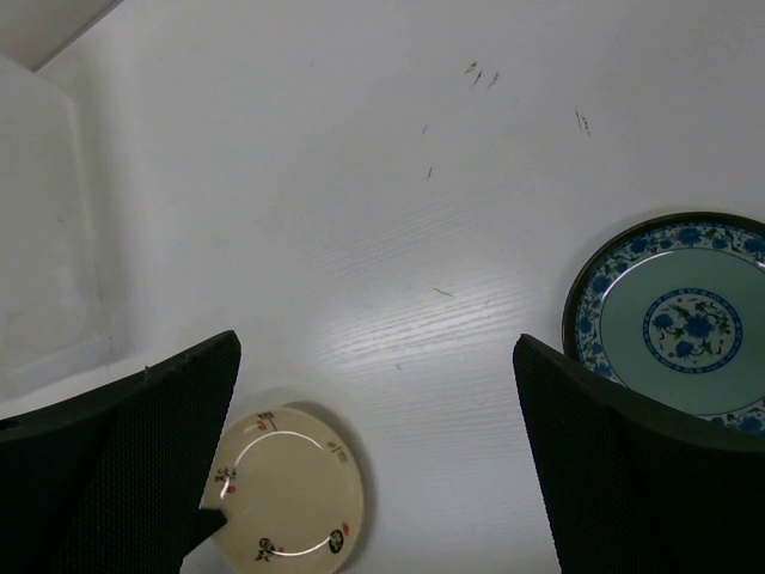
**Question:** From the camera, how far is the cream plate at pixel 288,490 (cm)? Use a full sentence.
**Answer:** From where the picture was taken, the cream plate at pixel 288,490 is about 42.1 cm away.

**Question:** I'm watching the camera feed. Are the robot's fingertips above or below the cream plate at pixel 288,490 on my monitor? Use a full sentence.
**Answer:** In the frame, the robot's fingertips are above the cream plate at pixel 288,490.

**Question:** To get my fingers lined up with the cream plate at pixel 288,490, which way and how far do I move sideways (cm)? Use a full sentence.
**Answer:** Lining my fingers up with the cream plate at pixel 288,490 takes a sideways move of 8.9 cm to the left.

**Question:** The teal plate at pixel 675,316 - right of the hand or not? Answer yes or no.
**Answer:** Yes.

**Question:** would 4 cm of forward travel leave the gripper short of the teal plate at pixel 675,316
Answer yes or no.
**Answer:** Yes.

